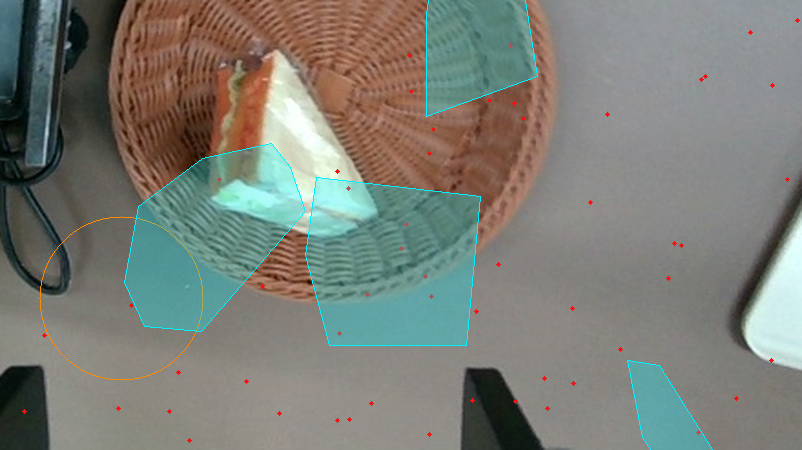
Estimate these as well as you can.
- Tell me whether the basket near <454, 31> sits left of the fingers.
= no
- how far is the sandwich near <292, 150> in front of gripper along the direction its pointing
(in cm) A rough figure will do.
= 28
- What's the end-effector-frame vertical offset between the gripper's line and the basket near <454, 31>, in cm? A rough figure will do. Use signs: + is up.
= +8
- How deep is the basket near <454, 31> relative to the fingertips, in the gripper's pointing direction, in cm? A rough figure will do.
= 34
